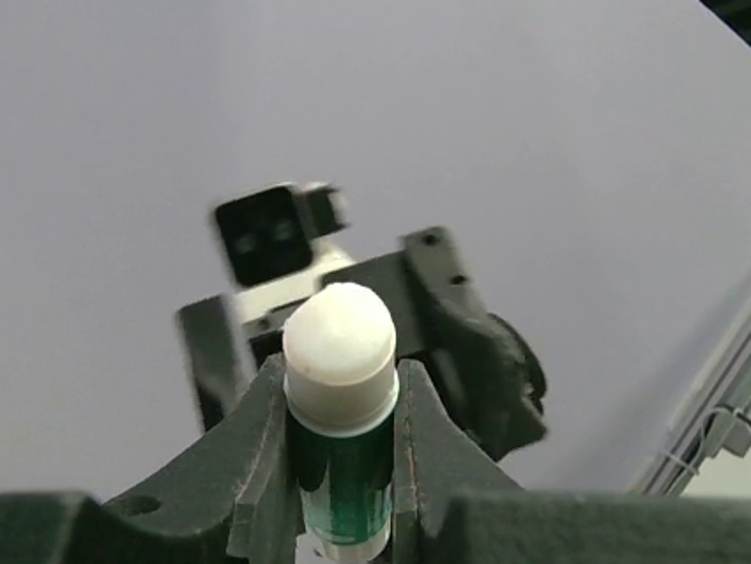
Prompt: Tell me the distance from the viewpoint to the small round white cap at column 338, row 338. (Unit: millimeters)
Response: about 106 millimetres

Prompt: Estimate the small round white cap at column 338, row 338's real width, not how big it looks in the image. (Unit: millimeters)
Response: about 17 millimetres

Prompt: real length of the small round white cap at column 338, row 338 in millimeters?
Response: about 24 millimetres

